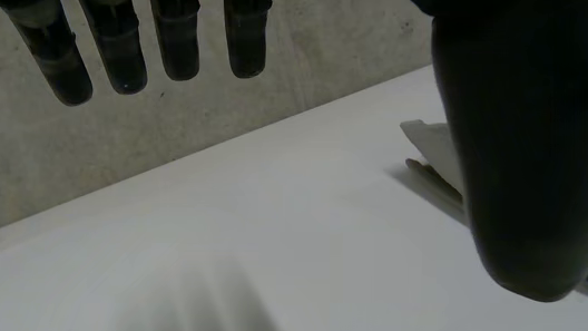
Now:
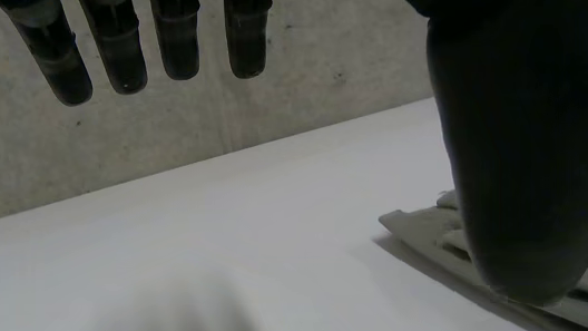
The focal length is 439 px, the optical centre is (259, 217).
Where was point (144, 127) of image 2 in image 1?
[221, 93]
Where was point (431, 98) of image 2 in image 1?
out of view
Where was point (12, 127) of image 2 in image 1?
[103, 103]
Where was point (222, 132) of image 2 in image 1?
[293, 91]
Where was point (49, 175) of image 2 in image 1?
[138, 146]
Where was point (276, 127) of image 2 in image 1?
[344, 83]
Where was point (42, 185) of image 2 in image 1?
[133, 156]
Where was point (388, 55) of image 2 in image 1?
out of view
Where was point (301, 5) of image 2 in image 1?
out of view
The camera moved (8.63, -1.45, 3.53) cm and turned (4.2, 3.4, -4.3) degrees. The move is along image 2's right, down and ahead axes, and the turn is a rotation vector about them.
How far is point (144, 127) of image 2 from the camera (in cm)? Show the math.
Match in image 1: (221, 93)
Lens distortion: small
Without the rotation = (221, 93) rotated by (-4.2, -3.4, 4.3) degrees = (204, 123)
Parallax in x = 204 - 144 = 60 px
Pixels from centre = 204 - 259 = -55 px
Depth = (focal length × move right - pixels from centre × move ahead) / parallax = (439 × 8.63 - (-55) × 3.53) / 60 = (3788.57 - (-194.15)) / 60 = 3982.72 / 60 = 66.4 cm
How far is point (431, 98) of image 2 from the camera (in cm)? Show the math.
Match in image 1: out of view, so can't triangulate
Depth by eye ≈ 78.7 cm
